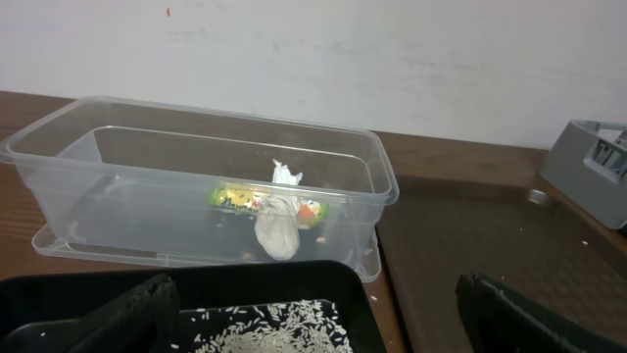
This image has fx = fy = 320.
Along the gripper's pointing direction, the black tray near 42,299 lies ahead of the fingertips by 93mm.
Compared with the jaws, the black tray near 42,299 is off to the left.
